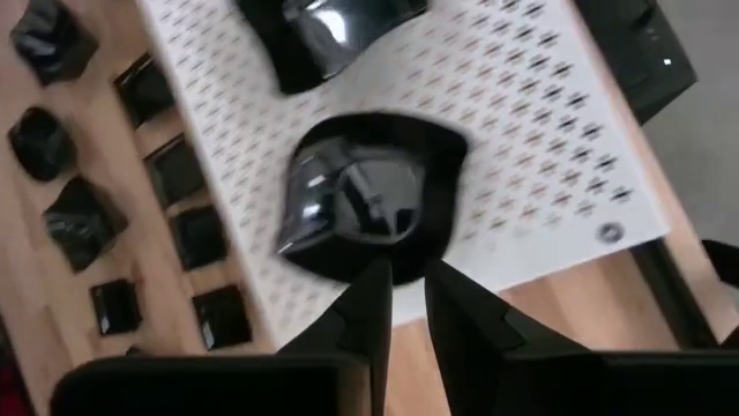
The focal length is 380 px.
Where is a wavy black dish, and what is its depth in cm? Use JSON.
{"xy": [375, 162], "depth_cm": 17.4}
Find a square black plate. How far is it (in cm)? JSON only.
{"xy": [219, 305], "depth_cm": 39.7}
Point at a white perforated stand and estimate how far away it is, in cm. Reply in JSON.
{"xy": [483, 68], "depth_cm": 18.6}
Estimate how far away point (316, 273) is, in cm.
19.2
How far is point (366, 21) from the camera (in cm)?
17.4
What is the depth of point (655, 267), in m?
0.27
